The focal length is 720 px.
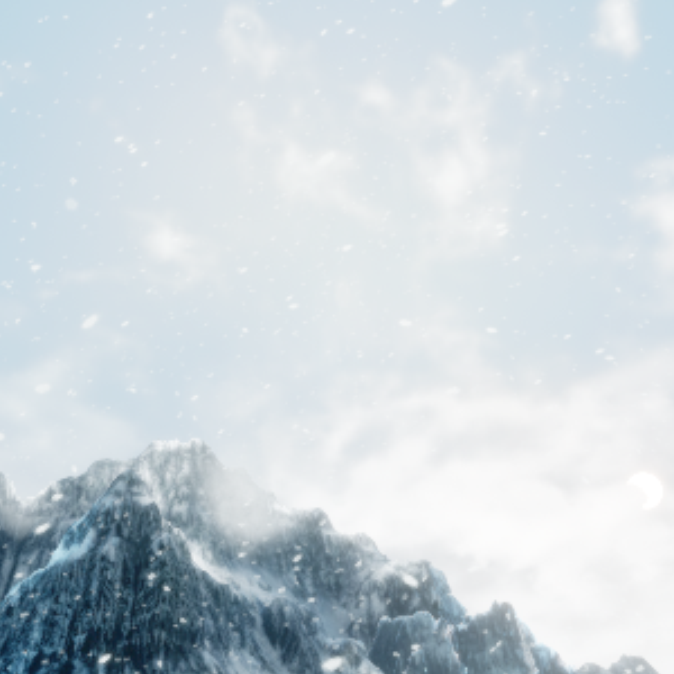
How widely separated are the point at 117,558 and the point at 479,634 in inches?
703

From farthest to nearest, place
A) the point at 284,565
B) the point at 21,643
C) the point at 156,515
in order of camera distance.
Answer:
the point at 284,565, the point at 156,515, the point at 21,643

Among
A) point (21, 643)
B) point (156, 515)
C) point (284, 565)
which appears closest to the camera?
point (21, 643)

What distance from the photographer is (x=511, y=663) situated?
1304 inches

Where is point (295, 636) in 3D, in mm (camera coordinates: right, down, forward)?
(-1604, 13477, 31451)

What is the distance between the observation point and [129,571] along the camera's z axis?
27.5 metres

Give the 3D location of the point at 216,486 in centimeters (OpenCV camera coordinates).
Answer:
(-690, 955, 4476)

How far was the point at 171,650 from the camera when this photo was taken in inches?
999

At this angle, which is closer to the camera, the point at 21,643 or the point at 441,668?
the point at 21,643

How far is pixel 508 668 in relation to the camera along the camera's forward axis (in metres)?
33.0

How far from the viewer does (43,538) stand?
40039 mm

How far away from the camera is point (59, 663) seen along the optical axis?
79.0 ft

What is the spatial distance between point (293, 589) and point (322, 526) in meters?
6.18

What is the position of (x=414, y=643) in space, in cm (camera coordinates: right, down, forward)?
(395, 1530, 3408)

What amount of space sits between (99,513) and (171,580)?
4.44 metres

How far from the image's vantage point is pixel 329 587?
41.5 metres

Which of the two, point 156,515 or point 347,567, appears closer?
point 156,515

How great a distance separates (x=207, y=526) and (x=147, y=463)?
23.2 ft

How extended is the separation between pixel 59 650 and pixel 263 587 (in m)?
15.2

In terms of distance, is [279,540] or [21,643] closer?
[21,643]

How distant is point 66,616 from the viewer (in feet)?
84.1

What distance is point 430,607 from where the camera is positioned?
123ft

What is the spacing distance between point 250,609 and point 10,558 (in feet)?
43.7
